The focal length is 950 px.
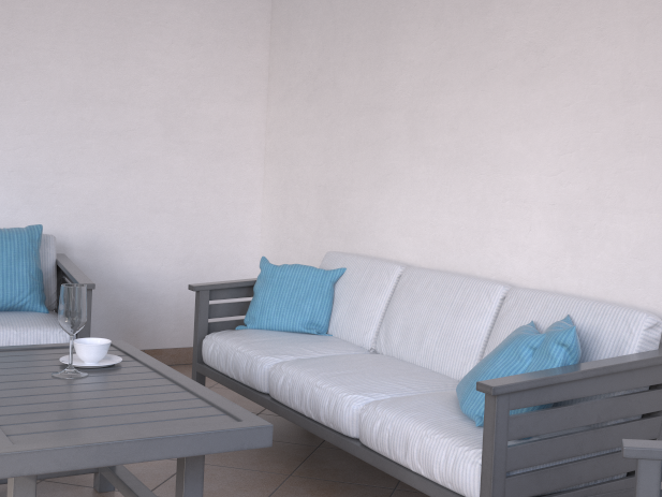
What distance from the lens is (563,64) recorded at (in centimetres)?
349

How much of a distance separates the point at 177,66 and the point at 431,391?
2.73 metres

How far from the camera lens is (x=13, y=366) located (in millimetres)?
3110

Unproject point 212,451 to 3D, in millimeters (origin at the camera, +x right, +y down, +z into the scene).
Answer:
(-300, 514, 2460)

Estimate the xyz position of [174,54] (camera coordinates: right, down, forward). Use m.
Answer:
(-0.88, -1.09, 5.29)

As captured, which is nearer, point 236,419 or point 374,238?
point 236,419

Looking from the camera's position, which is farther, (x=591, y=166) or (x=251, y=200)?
(x=251, y=200)

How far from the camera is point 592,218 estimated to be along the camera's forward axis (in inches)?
133

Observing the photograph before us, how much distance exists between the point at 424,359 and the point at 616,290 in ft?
2.63

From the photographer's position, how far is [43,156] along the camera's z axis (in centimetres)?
499

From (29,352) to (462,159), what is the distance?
1889mm

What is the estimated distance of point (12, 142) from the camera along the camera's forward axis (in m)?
4.91

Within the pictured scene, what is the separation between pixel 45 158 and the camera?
5000 mm

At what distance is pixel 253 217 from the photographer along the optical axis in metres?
5.64

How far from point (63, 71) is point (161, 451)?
3.14 meters

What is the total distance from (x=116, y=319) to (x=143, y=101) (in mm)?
1210

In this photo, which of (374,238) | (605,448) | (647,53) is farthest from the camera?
(374,238)

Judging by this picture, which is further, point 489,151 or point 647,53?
point 489,151

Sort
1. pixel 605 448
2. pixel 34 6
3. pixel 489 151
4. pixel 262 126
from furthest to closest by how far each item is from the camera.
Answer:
pixel 262 126 → pixel 34 6 → pixel 489 151 → pixel 605 448

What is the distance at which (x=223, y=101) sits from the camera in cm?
547

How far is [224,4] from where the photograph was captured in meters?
5.42

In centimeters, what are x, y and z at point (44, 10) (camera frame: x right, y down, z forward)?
(-150, -124, 492)

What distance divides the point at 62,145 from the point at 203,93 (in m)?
0.85
